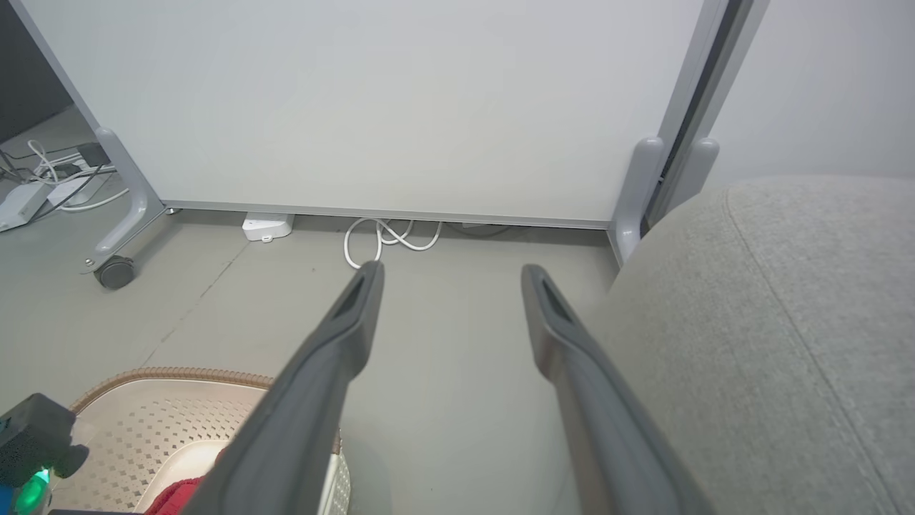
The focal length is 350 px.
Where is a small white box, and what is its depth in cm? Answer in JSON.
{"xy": [265, 226], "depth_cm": 72.9}
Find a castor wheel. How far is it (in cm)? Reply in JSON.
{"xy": [116, 272], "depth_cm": 63.9}
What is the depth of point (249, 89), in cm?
53.4
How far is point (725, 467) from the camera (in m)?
0.164
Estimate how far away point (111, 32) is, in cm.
49.2
